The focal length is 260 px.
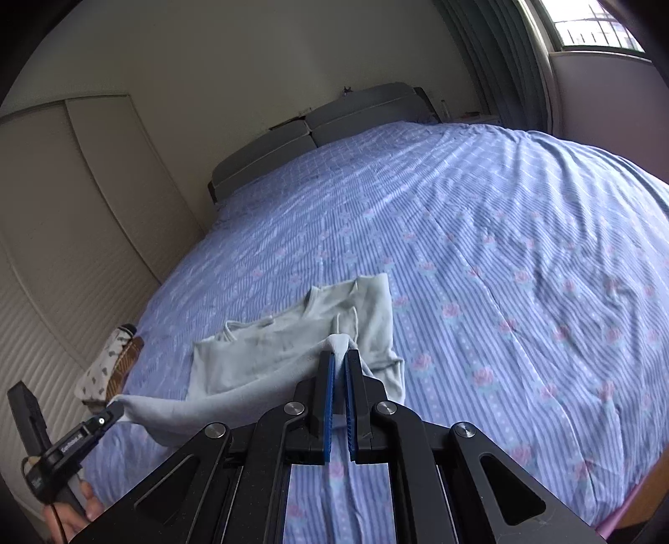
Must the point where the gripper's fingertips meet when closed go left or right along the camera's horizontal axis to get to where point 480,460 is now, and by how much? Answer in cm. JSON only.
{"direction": "right", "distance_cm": 3.9}

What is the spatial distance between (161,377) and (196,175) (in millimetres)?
2240

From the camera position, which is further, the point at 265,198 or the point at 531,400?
the point at 265,198

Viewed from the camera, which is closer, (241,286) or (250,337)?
(250,337)

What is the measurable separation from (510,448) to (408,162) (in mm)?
800

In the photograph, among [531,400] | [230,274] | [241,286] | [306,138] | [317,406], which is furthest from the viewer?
[306,138]

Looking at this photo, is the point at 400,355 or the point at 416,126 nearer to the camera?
the point at 400,355

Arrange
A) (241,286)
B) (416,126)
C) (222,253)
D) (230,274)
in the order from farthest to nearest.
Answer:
(416,126) > (222,253) > (230,274) > (241,286)

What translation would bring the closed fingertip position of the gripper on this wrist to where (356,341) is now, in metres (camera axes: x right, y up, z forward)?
(0.019, -0.023, 0.153)

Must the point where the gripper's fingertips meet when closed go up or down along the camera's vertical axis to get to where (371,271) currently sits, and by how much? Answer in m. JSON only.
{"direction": "up", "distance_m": 0.060}

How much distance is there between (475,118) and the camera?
63.15 inches

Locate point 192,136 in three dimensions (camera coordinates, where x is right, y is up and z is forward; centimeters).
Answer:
(-134.6, 139.6, 178.9)

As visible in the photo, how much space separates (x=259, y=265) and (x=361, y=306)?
1.028 ft

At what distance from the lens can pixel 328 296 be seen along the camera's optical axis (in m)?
0.37

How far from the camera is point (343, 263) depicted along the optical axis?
1.379 feet

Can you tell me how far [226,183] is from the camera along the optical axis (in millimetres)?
1809

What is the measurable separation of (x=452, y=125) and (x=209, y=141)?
198.8 centimetres

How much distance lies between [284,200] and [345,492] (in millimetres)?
1019

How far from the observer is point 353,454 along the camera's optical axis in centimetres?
6.4

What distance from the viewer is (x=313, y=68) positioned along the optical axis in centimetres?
157.5

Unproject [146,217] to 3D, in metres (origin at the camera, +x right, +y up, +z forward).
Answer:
(-1.521, 0.555, 1.574)

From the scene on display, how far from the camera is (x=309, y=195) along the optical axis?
852mm

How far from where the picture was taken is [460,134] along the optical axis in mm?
904

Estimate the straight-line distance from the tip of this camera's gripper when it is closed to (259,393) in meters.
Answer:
0.05

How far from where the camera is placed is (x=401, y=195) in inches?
20.83

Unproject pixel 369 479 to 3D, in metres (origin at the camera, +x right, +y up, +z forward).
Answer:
(0.027, -0.165, 0.176)

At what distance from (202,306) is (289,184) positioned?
96.5 cm
